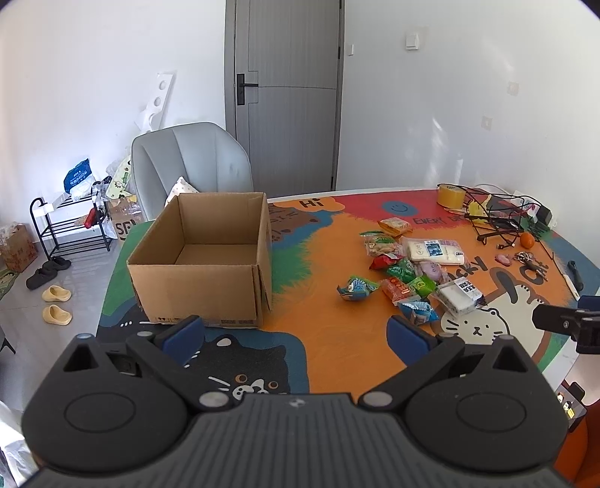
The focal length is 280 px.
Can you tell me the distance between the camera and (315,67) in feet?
5.629

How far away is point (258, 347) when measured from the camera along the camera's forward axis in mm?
309

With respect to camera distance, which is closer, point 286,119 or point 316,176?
point 286,119

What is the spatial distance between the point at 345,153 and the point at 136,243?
5.998 ft

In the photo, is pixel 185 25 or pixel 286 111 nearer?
pixel 185 25

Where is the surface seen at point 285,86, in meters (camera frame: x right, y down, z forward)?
(-0.078, -1.172, 1.737)

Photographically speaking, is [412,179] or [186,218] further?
[412,179]

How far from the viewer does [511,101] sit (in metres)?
0.672

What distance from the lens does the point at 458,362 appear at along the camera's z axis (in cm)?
7.9

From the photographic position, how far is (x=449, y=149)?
104.9cm

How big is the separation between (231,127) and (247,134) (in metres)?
0.131

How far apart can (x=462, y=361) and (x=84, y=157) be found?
7.382 ft

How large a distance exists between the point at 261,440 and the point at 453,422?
0.042 m

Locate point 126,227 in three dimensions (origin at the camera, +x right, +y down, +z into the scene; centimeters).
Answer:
(-110.7, -15.5, 158.6)

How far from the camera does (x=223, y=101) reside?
167.1 centimetres

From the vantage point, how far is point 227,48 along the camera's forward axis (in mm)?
1469

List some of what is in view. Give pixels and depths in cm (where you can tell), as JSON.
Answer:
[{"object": "snack packets", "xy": [409, 270], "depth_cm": 39.2}, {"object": "open cardboard box", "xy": [203, 259]}, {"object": "table mat", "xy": [330, 338], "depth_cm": 32.4}]

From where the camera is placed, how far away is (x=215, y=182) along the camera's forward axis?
101.5cm
